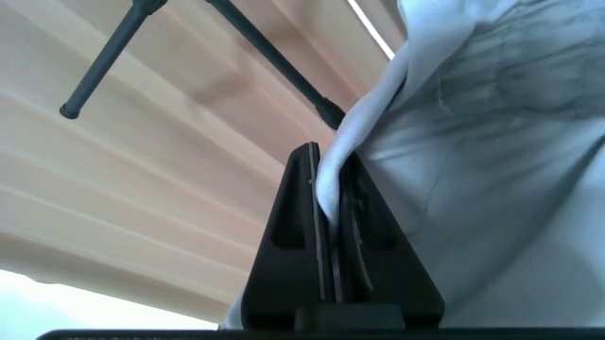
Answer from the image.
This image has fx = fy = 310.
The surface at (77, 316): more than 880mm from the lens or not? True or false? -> true
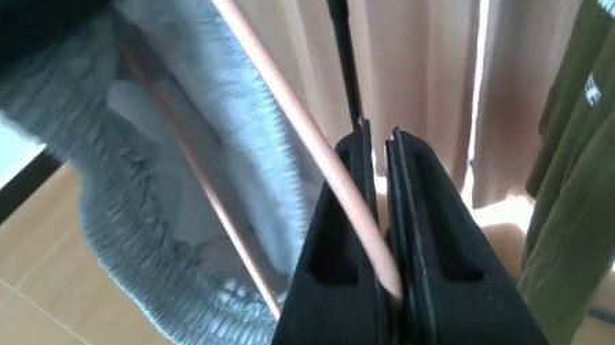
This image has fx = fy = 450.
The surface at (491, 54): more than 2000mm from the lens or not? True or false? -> false
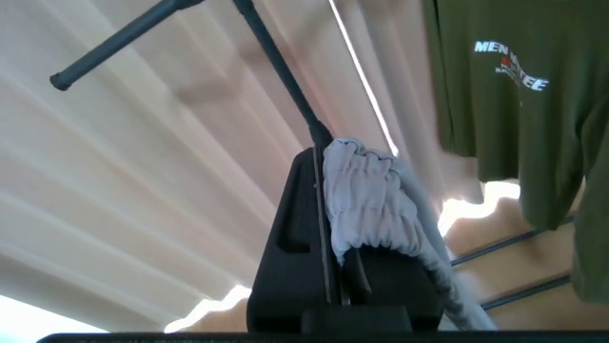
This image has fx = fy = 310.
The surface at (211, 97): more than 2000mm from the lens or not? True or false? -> false
